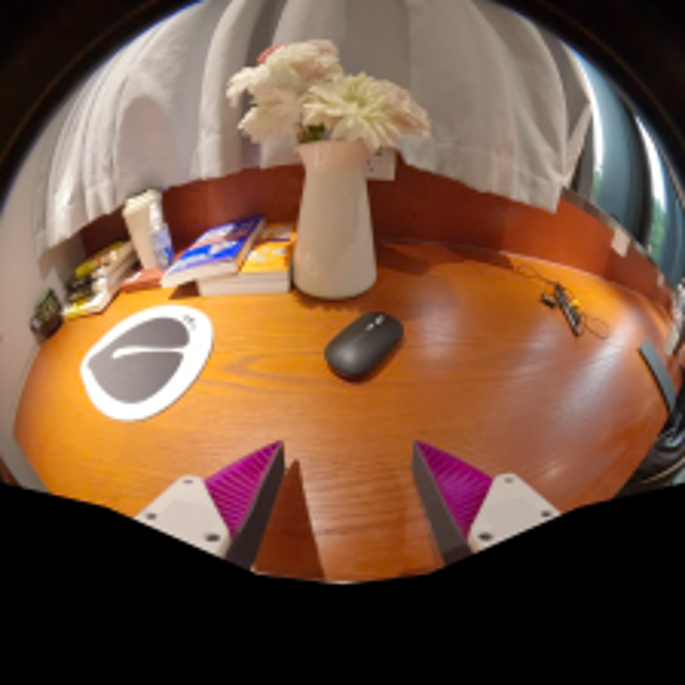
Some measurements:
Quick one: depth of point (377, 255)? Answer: Estimated at 19.4 inches.
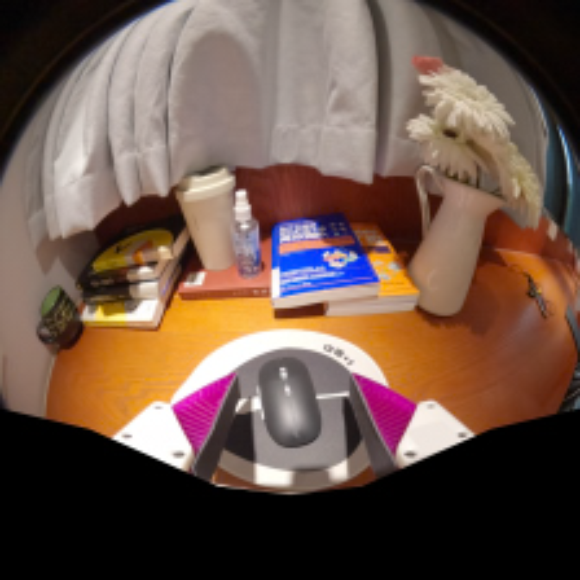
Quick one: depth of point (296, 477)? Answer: Estimated at 6.6 inches.
